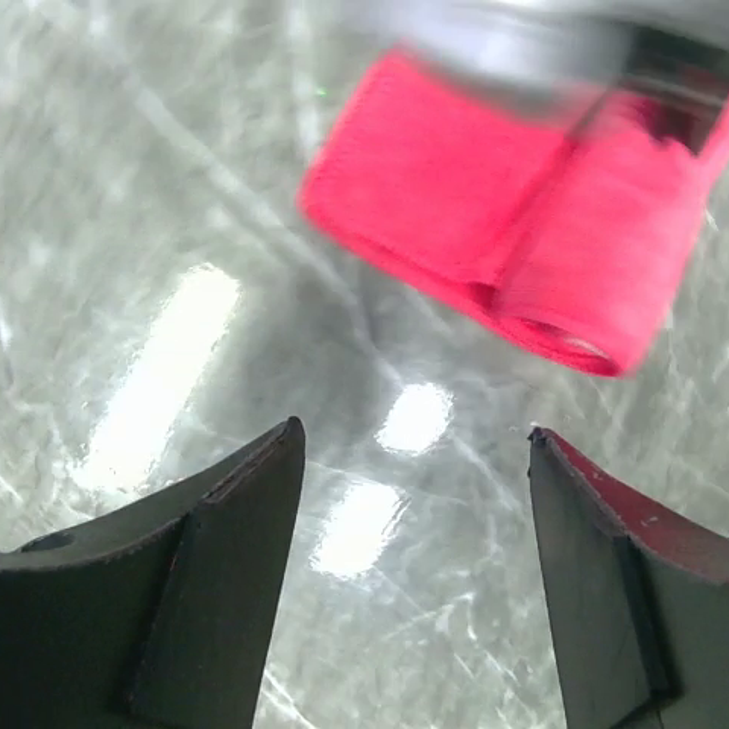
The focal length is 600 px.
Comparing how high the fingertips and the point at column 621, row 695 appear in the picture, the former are higher.
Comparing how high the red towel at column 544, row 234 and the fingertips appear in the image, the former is higher.
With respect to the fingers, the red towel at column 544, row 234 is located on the right.
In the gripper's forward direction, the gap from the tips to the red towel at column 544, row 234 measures 4 in.
